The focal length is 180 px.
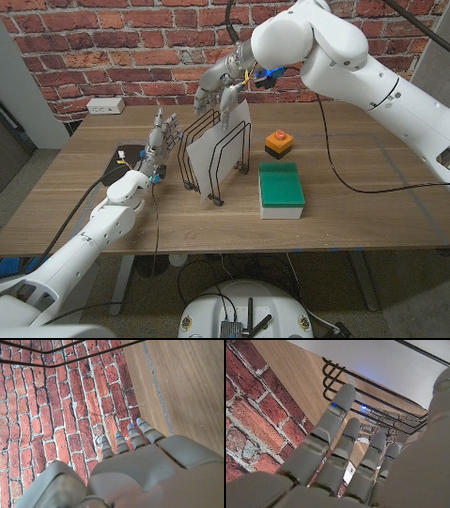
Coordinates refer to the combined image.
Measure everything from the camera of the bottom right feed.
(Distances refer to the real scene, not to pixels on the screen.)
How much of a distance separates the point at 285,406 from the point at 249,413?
119 mm

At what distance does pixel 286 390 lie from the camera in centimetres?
68.0

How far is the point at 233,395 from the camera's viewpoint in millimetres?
556

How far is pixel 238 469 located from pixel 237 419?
124 millimetres

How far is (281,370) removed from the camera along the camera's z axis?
24.49 inches

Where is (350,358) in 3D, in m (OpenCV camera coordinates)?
(0.014, -0.057, 0.186)

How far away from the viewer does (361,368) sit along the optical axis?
18.2 cm

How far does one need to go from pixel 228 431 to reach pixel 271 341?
0.800 ft

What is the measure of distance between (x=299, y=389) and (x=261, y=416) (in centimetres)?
13.7

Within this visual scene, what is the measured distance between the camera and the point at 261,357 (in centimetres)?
62.7

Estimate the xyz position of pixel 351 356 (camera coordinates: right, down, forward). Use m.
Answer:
(0.015, -0.059, 0.187)

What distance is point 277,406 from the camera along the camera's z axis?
64.7 cm

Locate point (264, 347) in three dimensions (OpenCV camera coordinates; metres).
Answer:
(-0.191, -0.189, 0.590)

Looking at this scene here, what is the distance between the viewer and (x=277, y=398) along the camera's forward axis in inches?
25.63

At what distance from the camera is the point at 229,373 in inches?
21.97

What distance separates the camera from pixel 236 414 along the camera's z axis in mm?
554

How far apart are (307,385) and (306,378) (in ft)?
0.07
